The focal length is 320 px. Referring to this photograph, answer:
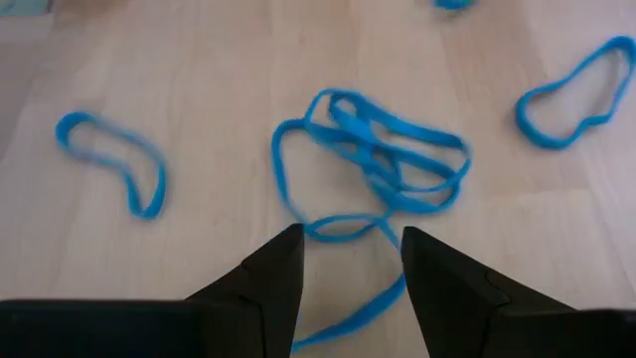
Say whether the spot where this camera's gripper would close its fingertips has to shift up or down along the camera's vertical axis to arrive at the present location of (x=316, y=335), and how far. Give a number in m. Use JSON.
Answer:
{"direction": "down", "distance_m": 0.041}

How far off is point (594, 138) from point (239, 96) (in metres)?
0.18

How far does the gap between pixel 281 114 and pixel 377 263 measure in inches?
3.46

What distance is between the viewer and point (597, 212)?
0.14 metres

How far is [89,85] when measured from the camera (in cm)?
18.4

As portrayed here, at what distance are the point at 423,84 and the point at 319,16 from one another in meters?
0.08

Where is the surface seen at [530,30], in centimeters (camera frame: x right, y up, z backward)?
(11.8, 8.5, -17.9)

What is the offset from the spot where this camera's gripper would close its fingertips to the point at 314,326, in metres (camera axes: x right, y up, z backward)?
(-0.013, -0.038, -0.018)

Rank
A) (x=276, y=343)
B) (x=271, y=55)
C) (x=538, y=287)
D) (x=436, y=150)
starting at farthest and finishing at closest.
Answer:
1. (x=271, y=55)
2. (x=436, y=150)
3. (x=538, y=287)
4. (x=276, y=343)

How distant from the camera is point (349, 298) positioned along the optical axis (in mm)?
131

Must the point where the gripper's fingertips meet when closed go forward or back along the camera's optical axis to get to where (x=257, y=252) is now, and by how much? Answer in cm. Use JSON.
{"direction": "back", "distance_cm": 2.7}

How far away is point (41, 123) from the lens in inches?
6.90

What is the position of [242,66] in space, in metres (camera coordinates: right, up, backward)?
(-0.044, 0.066, -0.182)

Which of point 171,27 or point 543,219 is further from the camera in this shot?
point 171,27

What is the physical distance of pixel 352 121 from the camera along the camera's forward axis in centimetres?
16.0

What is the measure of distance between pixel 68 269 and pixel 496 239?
0.621 feet

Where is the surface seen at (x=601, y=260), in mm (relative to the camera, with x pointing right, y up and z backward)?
(115, -32, -131)

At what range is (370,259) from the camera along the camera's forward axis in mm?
136

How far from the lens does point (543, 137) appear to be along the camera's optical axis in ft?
0.49

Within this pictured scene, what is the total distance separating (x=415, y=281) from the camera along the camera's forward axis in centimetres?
9.3

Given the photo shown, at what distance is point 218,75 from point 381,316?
0.15 metres

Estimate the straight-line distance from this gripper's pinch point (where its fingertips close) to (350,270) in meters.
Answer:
0.03

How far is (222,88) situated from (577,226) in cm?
18.3

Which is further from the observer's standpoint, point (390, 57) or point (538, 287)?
point (390, 57)

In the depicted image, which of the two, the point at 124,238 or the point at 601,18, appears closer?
the point at 124,238

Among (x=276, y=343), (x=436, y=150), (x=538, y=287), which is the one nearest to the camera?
(x=276, y=343)

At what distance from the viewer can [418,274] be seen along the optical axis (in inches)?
3.55
